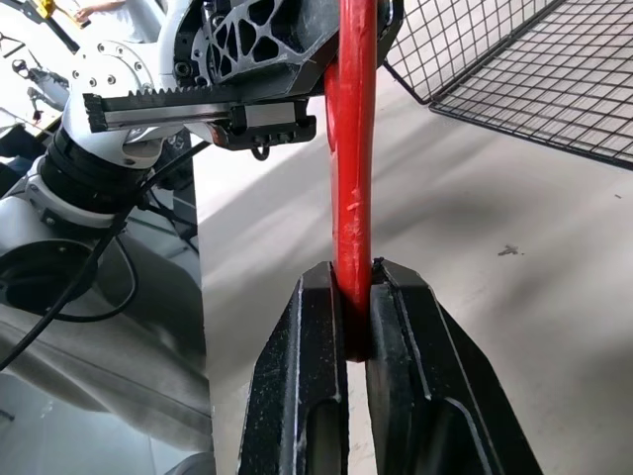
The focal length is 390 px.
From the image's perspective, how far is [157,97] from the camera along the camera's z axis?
12.9 cm

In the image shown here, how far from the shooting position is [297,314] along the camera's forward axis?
7.1 cm

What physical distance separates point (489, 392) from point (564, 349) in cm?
11.4

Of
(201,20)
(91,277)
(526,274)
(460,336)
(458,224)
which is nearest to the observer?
(460,336)

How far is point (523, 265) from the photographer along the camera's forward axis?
7.04 inches

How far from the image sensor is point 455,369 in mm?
61

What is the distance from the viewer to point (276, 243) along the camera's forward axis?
0.959 feet

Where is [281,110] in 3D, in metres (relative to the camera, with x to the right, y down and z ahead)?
(-0.011, -0.045, 0.137)

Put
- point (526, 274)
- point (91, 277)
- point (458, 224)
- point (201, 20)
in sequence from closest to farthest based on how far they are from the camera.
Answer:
point (201, 20) < point (526, 274) < point (458, 224) < point (91, 277)

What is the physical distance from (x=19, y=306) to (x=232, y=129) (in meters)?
0.224

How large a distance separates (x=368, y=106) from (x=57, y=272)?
0.268 meters

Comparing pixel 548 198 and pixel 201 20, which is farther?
pixel 548 198

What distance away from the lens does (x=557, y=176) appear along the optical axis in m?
0.201

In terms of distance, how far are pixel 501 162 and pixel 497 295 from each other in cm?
9.2

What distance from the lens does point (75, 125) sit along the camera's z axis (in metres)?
0.224

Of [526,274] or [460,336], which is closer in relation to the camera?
[460,336]

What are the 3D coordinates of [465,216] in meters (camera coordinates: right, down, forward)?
(0.086, -0.012, 0.216)

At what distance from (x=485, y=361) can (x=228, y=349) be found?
0.206 meters

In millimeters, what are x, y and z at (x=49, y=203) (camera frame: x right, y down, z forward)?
(-167, -22, 246)

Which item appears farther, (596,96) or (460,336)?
(596,96)

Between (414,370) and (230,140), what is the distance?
0.348 ft

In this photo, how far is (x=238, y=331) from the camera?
0.251 m

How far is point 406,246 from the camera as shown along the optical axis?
8.76 inches
